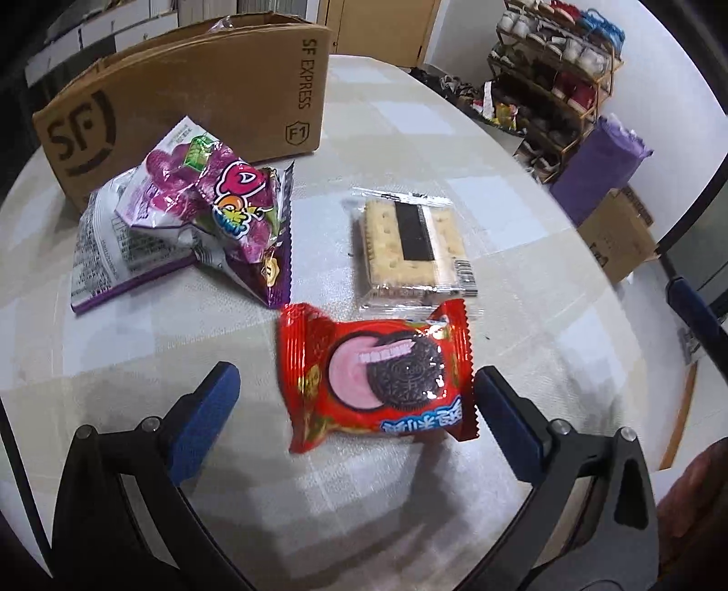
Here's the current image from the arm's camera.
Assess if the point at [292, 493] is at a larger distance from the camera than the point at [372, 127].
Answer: No.
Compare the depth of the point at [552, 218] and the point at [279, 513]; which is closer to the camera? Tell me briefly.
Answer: The point at [279, 513].
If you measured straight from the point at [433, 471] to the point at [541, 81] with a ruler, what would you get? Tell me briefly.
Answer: Just about 198.3cm.
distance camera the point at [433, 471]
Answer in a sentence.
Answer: It's 12.6cm away.
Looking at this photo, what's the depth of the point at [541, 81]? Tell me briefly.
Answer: Depth: 108.2cm.
